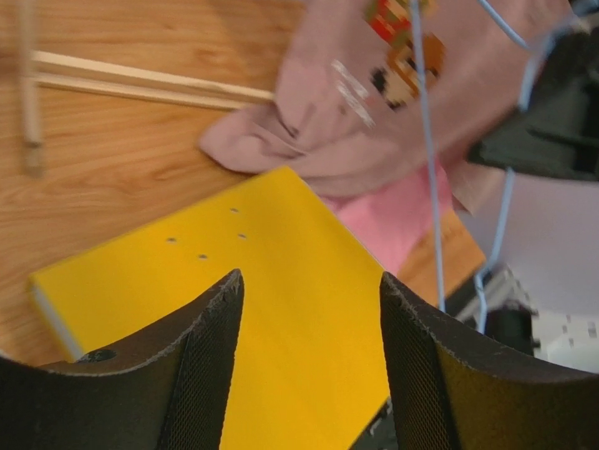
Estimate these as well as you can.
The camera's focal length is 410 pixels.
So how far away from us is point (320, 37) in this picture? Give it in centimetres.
64.1 centimetres.
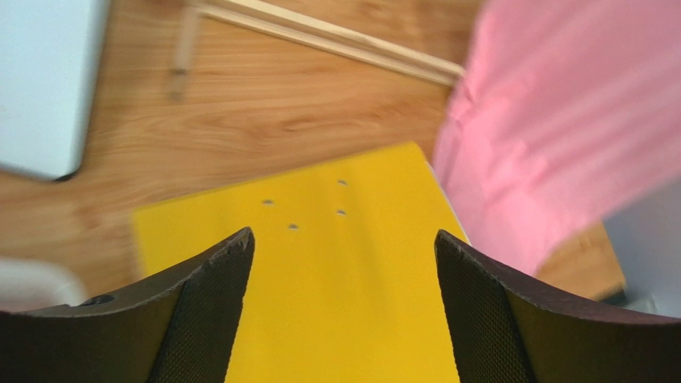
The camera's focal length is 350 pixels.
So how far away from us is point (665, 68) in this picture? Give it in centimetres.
42.0 centimetres.
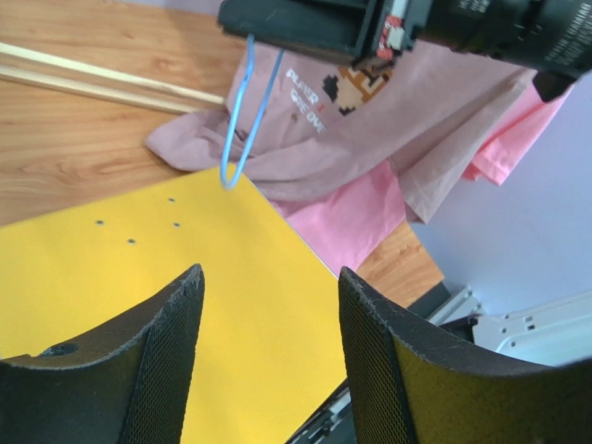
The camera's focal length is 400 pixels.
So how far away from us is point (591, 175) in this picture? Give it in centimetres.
65.7 centimetres.
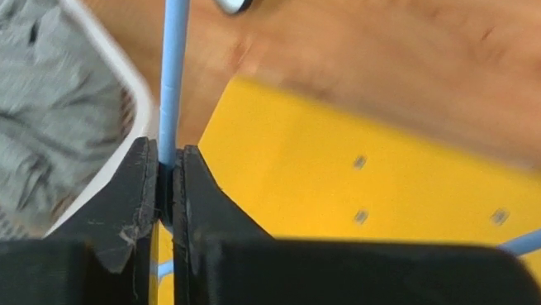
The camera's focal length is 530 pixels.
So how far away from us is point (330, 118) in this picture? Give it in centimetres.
37.7 centimetres.
